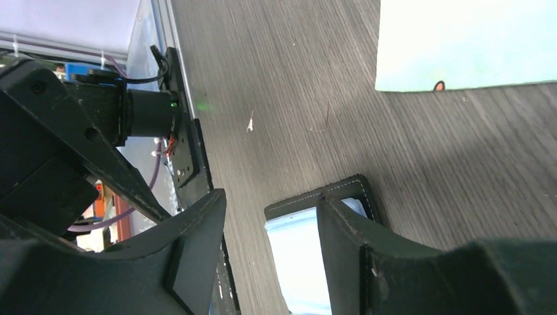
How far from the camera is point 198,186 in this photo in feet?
1.16

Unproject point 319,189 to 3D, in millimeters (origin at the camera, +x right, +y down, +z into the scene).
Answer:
(30, 19, 194)

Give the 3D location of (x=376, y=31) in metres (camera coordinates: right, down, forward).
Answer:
(0.057, -0.073, 0.159)

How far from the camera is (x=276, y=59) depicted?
0.23m

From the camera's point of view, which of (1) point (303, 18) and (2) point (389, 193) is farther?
(1) point (303, 18)

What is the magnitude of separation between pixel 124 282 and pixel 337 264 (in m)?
0.07

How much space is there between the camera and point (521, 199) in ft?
0.37

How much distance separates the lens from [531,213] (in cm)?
10.9

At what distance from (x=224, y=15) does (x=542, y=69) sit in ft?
0.90

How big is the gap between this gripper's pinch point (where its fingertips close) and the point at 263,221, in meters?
0.11

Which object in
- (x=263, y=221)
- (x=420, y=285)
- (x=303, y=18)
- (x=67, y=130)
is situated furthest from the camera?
(x=263, y=221)

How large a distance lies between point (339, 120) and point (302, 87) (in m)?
0.04

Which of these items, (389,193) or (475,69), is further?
(389,193)

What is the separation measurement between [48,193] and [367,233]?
0.19m

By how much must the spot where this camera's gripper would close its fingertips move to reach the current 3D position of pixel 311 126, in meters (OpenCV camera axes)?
(0.029, -0.042, 0.052)

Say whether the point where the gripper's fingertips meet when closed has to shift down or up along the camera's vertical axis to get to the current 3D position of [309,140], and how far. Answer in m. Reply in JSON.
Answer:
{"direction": "up", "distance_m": 0.033}

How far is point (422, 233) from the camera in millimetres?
143

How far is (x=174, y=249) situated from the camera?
0.07 meters

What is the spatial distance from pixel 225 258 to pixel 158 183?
23.4cm

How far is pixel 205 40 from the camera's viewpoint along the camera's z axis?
1.104 ft

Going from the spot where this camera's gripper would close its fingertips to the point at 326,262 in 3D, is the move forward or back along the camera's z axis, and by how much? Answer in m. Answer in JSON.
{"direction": "back", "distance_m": 0.029}

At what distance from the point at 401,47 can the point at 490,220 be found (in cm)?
9.2

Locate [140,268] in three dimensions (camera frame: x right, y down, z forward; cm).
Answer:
(-2.7, 2.1, 5.6)

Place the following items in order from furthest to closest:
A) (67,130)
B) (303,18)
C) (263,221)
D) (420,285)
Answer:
1. (263,221)
2. (303,18)
3. (67,130)
4. (420,285)

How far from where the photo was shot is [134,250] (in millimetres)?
70

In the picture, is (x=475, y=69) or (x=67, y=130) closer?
(x=475, y=69)

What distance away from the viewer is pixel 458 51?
4.94 inches
